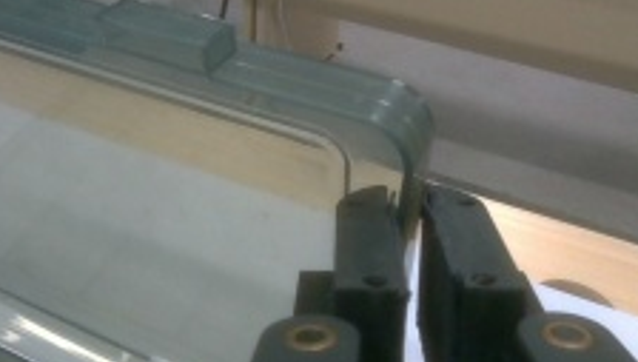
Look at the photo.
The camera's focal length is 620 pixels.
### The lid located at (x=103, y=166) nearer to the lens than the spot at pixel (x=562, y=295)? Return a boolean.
True

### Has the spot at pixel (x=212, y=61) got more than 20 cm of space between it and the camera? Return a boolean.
False

